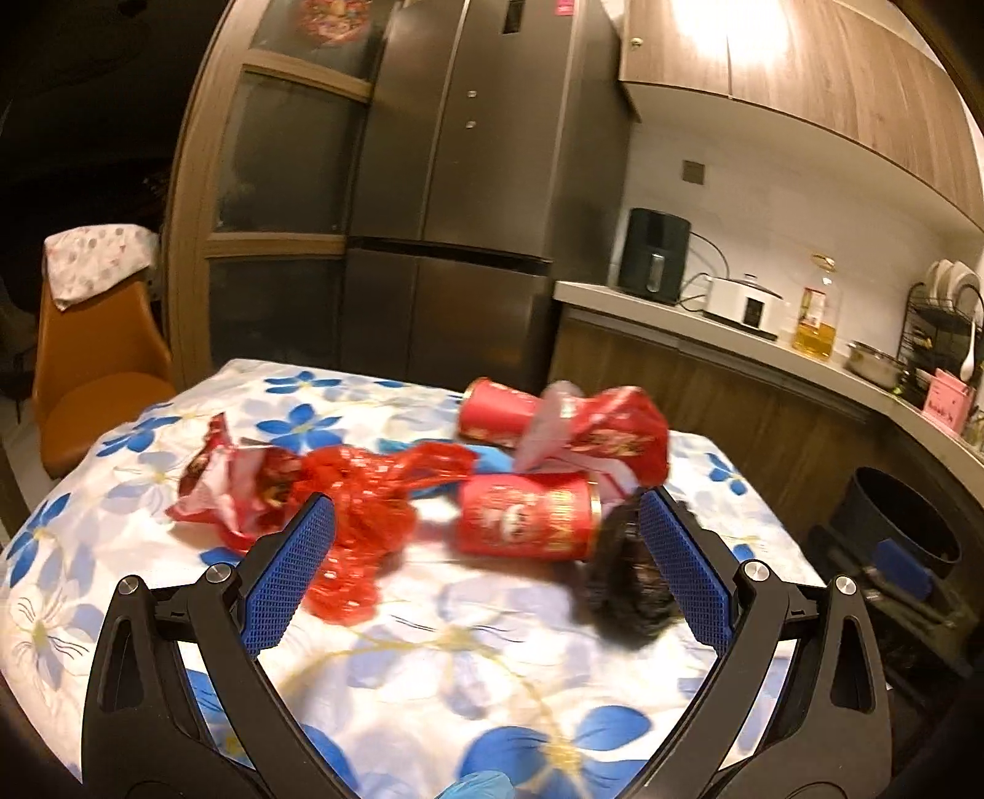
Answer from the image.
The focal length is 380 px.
**Question:** What depth would a depth sensor at the camera report for the red plastic bag at column 363, row 517 (millimetres)?
**Answer:** 185 millimeters.

**Question:** Is it the red cans or the black crumpled bag at column 628, row 572 that's closer to the camera?
**Answer:** The black crumpled bag.

